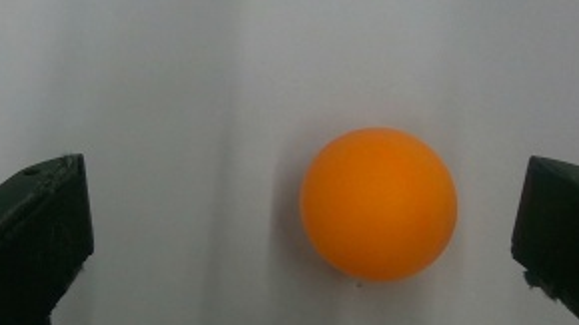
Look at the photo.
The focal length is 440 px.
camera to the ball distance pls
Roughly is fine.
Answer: 0.10 meters
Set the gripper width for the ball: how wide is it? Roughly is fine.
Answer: 0.04 meters
